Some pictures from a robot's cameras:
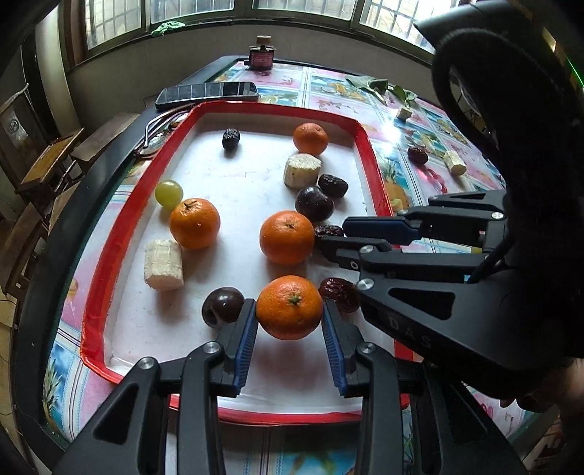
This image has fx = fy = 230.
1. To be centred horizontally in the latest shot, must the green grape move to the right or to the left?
Right
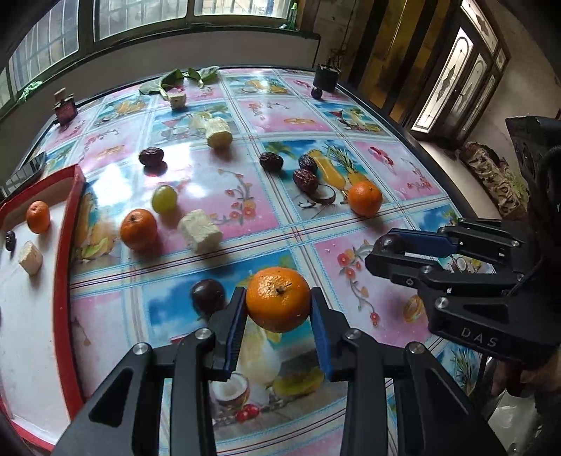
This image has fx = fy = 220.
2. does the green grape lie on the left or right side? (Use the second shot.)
Left
